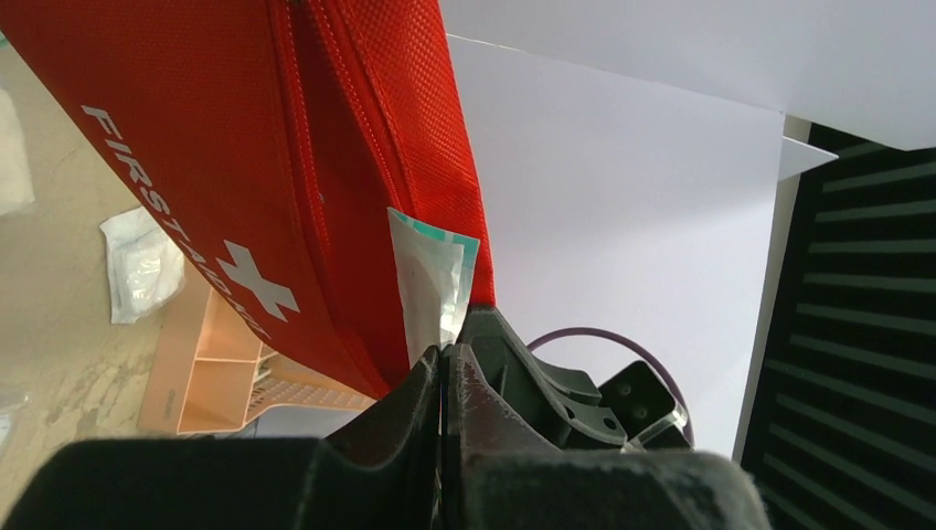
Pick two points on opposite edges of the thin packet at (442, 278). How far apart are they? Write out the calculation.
Physical size ~ 2.2 cm
Edge pixels: (399, 284), (472, 274)
Apparent size = sqrt((472 - 399)**2 + (284 - 274)**2) = 74 px
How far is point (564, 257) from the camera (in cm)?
91.5
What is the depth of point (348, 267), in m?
0.146
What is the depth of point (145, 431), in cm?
50.4
